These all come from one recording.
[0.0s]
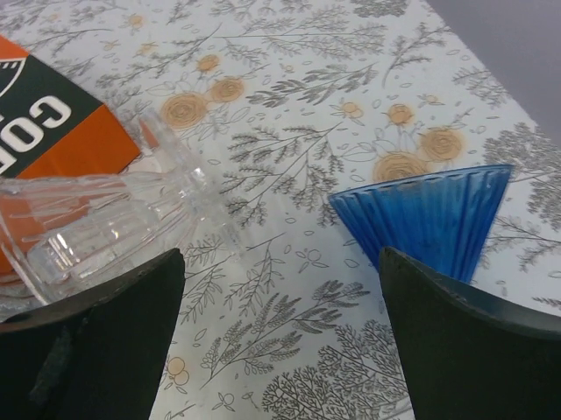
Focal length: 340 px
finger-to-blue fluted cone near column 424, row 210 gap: 0.077 meters
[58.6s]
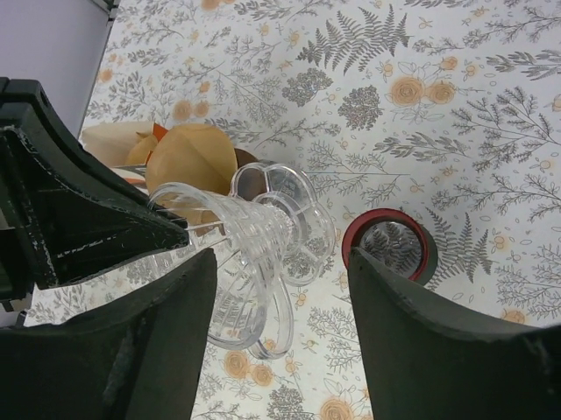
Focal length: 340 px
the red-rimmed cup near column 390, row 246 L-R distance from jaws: 0.131 meters to the right
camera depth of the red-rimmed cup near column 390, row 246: 0.415 meters
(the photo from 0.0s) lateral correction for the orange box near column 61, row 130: 0.136 meters to the left
